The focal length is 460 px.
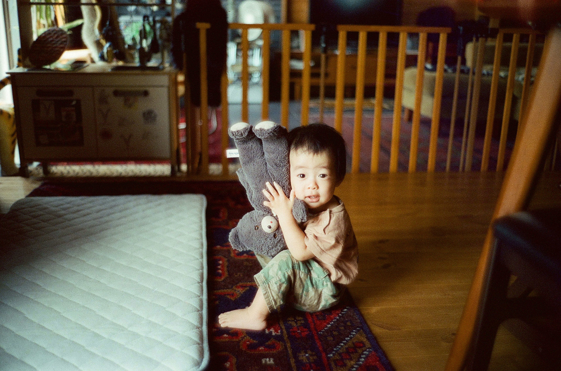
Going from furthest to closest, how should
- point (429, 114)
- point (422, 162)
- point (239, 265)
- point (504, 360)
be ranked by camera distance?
point (429, 114), point (422, 162), point (239, 265), point (504, 360)

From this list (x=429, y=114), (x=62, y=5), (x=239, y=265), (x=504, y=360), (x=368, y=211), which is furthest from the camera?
(x=429, y=114)

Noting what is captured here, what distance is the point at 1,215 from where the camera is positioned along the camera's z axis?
5.82 feet

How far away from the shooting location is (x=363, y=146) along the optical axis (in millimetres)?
3299

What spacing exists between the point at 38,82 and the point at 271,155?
162 cm

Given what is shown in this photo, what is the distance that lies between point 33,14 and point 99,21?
348 mm

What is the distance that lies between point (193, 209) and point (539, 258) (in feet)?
4.74

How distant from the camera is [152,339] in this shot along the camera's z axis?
3.43 feet

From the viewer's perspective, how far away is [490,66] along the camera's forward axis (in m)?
3.91

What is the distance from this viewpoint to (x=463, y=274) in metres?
1.47

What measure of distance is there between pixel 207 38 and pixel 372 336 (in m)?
1.73

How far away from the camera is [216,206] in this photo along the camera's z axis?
2.00m

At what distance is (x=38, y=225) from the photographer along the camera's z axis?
64.9 inches

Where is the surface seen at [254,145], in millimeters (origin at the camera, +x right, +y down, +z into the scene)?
(-67, -103, 1158)

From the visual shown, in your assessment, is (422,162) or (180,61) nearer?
(180,61)

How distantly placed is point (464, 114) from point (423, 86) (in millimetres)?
467

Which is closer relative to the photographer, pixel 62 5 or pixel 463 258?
pixel 463 258

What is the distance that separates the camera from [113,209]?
1.84 meters

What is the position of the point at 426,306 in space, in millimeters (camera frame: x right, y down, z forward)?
(410, 340, 1284)

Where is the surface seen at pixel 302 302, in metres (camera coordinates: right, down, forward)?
(0.06, 0.30, 1.19)

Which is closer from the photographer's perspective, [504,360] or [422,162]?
[504,360]

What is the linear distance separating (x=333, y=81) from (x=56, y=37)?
150 inches

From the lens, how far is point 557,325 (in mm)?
1177
